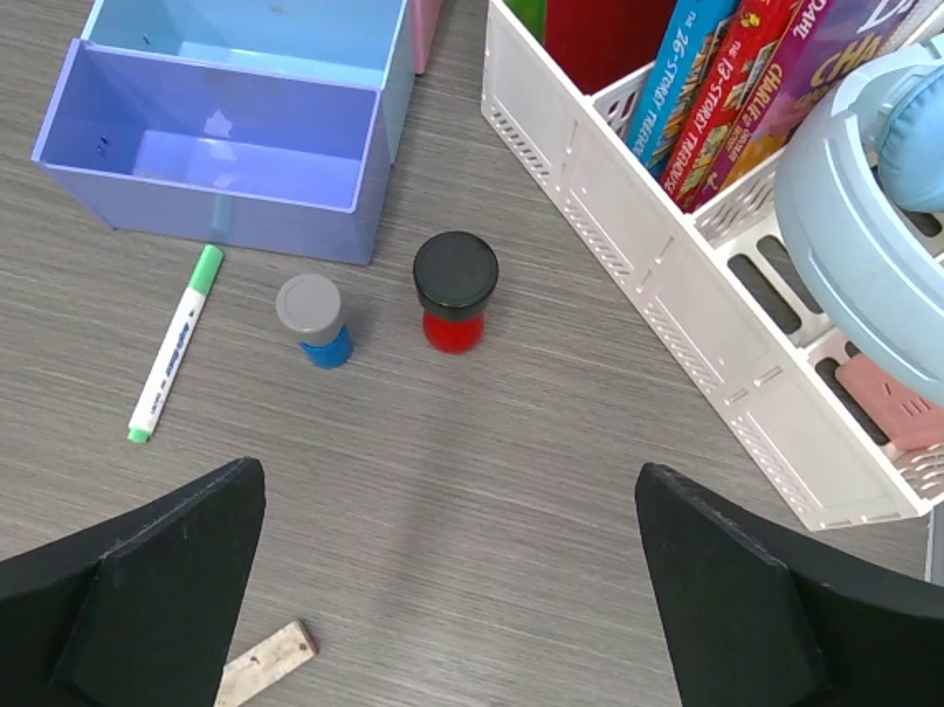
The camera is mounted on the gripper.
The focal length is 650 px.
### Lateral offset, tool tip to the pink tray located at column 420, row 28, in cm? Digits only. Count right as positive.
-2

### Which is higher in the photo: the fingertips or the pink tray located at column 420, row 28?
the pink tray located at column 420, row 28

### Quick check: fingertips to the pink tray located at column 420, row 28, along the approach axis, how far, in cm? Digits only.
34

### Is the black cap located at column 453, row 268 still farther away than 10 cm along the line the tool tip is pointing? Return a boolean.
true

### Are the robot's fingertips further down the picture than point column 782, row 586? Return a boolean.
false

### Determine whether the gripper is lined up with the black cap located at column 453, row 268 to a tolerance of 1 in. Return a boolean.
false

